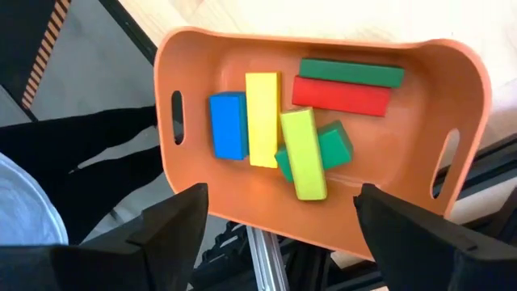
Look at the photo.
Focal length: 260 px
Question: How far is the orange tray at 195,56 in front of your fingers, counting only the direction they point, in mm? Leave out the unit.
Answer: 129

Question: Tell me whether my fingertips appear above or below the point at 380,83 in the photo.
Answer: below

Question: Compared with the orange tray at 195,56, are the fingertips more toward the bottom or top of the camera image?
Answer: bottom

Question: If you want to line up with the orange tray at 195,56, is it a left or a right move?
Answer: left

